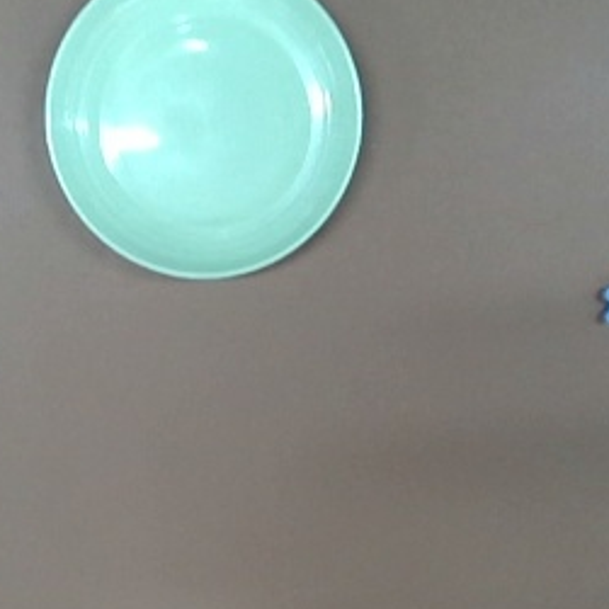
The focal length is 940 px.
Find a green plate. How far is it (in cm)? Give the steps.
Location: (205, 112)
Opposite edges: (47, 115), (360, 115)
Size in pixels = 360 - 47 = 313 px
True size: about 19.8 cm
Distance from the camera = focal length * true size / size in pixels = 940 * 19.8 / 313 = 59.5 cm
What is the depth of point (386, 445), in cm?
65.3
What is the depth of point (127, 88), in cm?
60.7
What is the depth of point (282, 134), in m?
0.612
